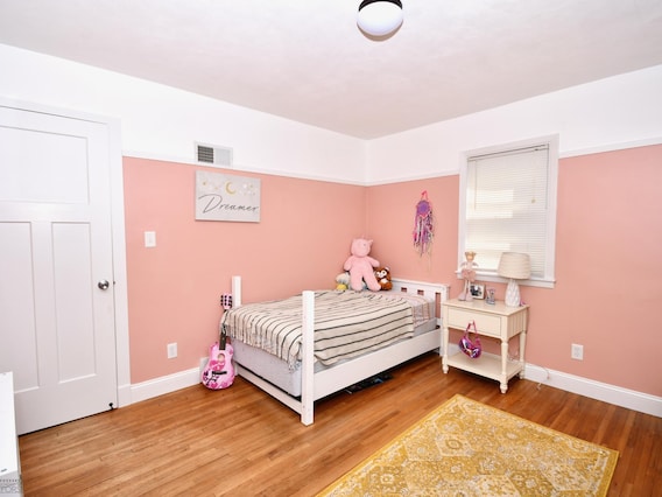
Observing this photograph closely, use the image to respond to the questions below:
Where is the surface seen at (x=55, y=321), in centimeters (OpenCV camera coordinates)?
(-190, 50, 236)

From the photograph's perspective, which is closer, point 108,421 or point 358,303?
point 108,421

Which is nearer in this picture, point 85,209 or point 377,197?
point 85,209

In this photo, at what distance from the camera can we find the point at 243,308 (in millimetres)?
3018

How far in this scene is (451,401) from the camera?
2.73 meters

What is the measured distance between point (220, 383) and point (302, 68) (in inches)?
100

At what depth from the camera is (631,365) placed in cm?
263

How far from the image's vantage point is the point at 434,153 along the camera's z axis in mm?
3741

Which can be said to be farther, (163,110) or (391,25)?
(163,110)

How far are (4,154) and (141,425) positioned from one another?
6.47 ft

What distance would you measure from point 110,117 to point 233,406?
2.34 meters

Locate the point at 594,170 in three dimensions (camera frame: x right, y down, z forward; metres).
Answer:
(2.06, -0.61, 2.73)

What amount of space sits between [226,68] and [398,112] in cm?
167

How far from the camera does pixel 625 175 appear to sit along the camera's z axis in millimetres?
2612

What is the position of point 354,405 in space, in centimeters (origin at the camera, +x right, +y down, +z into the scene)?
(18, 121, 266)

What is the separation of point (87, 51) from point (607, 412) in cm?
440

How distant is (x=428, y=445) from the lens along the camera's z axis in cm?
217

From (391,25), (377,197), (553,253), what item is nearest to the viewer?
(391,25)

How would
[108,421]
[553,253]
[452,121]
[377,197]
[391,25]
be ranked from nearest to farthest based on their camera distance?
1. [391,25]
2. [108,421]
3. [553,253]
4. [452,121]
5. [377,197]

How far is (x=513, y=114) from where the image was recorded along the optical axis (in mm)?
3157

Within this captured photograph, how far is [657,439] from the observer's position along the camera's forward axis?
2242 mm

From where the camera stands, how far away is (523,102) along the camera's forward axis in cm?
308

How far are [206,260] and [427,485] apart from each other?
90.8 inches
